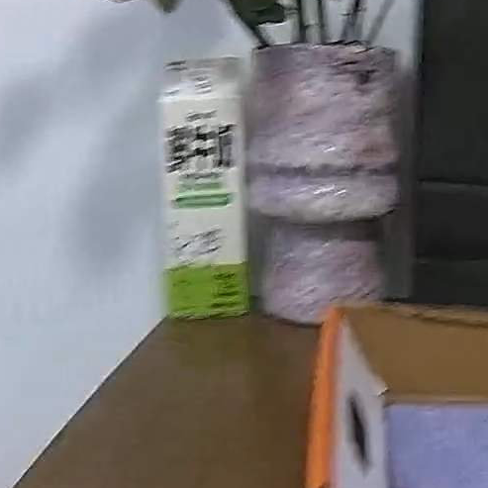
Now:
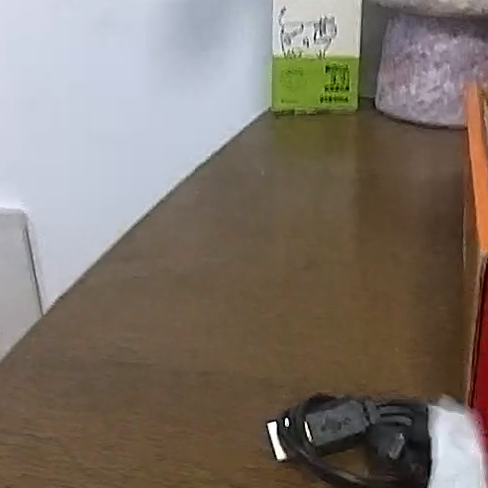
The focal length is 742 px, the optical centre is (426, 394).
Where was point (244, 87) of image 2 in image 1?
[146, 290]
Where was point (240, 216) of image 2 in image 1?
[140, 433]
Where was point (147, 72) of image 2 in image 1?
[57, 277]
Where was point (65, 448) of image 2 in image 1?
out of view
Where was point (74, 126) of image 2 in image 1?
out of view
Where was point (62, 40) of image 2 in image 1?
out of view
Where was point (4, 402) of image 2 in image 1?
out of view
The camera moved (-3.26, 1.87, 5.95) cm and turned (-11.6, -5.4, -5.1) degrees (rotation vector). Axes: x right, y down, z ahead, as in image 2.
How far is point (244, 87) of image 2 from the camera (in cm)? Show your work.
Match in image 1: (146, 290)
Lens distortion: too large to triangulate
Estimated depth ≈ 67.8 cm
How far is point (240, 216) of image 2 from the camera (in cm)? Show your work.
Match in image 1: (140, 433)
Lens distortion: too large to triangulate
Estimated depth ≈ 40.1 cm
